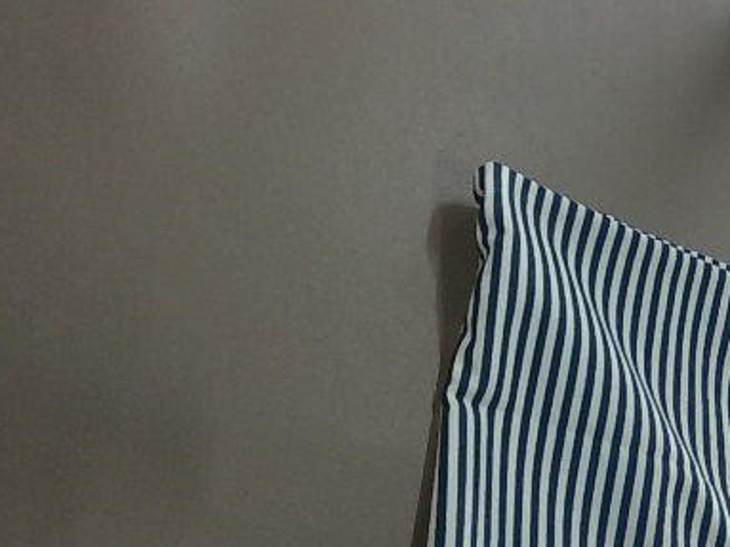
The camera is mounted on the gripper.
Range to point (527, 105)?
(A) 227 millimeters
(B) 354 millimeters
(B)
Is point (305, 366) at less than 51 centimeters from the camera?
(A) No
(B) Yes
(B)
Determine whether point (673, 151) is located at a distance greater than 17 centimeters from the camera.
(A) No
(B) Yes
(B)
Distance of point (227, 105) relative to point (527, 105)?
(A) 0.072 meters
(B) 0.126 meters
(B)
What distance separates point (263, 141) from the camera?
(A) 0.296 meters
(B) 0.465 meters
(A)
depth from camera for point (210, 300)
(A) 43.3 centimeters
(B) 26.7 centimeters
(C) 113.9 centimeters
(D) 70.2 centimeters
(B)
